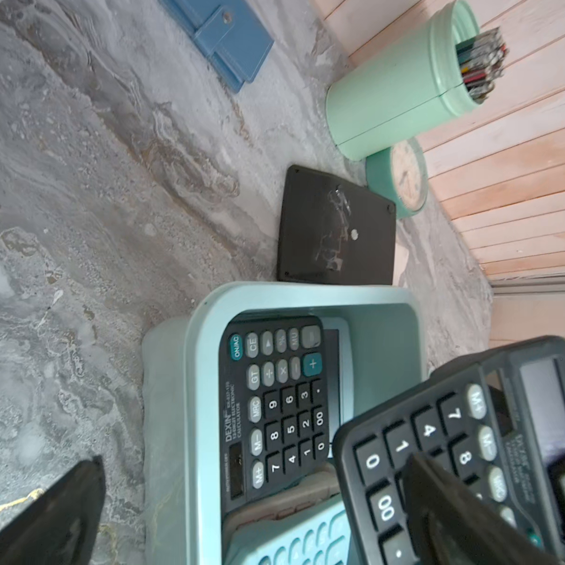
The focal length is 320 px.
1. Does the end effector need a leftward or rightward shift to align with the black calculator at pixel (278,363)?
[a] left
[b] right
[b] right
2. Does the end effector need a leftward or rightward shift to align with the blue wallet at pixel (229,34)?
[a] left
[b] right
[a] left
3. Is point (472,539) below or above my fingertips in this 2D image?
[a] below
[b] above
[a] below
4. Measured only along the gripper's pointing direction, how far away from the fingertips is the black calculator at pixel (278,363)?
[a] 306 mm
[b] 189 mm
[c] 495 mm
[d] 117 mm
[d] 117 mm
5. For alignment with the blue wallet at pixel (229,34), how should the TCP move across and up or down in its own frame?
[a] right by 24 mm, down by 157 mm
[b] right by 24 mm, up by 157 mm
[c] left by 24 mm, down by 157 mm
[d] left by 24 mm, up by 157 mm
[d] left by 24 mm, up by 157 mm
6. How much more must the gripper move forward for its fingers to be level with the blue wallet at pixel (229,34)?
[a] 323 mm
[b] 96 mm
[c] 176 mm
[a] 323 mm
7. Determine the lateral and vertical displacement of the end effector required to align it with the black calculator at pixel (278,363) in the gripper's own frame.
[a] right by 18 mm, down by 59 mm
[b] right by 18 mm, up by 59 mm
[a] right by 18 mm, down by 59 mm
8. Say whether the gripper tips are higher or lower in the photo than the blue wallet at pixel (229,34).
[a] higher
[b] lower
[b] lower
